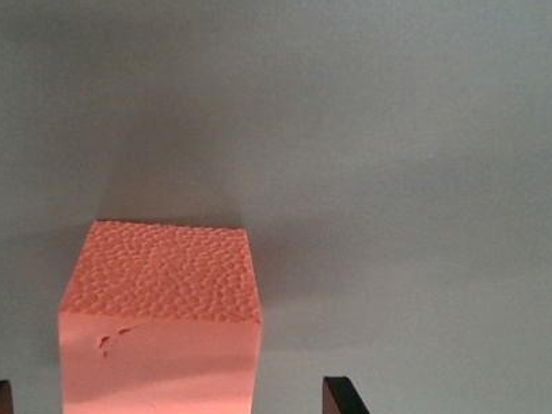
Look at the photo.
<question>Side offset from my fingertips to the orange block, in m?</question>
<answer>Left: 0.002 meters</answer>
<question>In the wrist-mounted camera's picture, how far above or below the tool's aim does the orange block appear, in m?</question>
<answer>Up: 0.024 meters</answer>
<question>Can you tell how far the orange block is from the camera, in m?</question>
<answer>0.156 meters</answer>
